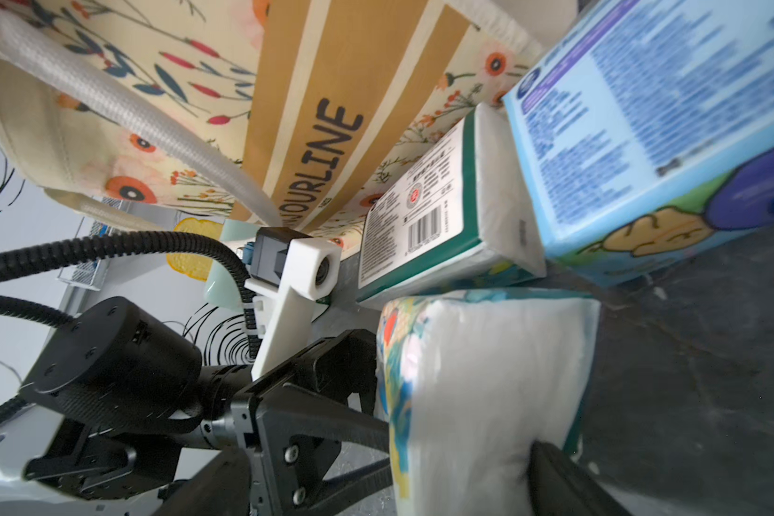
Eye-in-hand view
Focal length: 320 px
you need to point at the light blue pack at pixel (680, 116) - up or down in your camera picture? Aiming the end effector at the light blue pack at pixel (680, 116) requires, in the camera image, a move up.
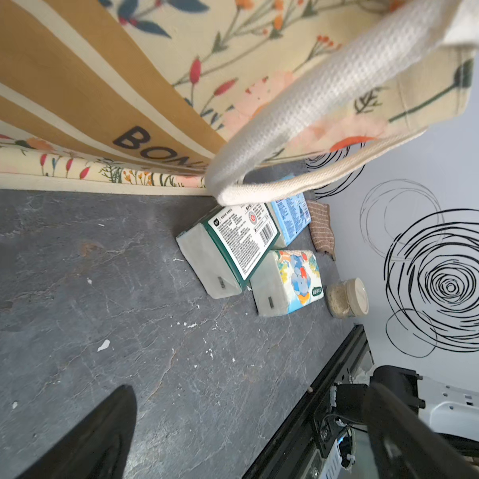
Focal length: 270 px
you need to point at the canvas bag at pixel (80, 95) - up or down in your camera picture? Aiming the end effector at the canvas bag at pixel (80, 95) requires, in the camera image, a move up.
